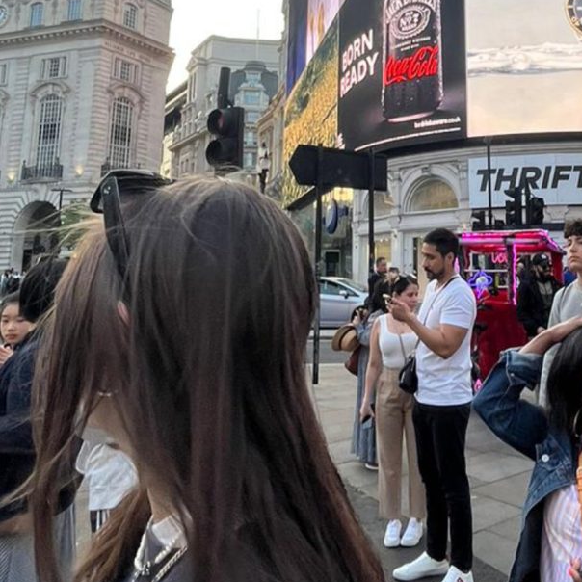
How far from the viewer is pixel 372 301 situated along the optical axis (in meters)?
5.65

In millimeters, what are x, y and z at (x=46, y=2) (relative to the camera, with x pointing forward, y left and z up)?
(43251, 19873, 23443)

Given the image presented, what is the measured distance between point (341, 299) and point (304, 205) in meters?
27.7

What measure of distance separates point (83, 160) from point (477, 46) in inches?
1108

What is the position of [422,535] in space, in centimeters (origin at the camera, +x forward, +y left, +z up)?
(379, -94, -175)

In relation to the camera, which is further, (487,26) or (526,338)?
(487,26)

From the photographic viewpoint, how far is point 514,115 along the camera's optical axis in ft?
86.5

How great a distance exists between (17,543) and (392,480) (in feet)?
8.30

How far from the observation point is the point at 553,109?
2621cm

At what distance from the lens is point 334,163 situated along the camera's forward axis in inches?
317

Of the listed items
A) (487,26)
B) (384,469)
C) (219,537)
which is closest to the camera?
(219,537)

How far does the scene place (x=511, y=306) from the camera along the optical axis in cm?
789

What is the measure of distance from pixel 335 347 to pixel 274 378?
4.79 metres

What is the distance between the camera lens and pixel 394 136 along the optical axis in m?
28.2

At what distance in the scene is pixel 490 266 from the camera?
1307cm

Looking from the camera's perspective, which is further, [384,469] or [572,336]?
[384,469]

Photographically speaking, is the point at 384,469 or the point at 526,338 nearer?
the point at 384,469

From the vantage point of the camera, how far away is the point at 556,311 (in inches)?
149

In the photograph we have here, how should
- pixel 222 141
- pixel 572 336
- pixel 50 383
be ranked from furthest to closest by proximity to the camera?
pixel 222 141
pixel 572 336
pixel 50 383

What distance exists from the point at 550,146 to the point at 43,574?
97.6 ft

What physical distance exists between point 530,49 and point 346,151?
77.1 ft

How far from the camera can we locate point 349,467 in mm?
5230

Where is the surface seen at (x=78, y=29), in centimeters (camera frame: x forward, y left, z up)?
(4087, 1633, 2007)
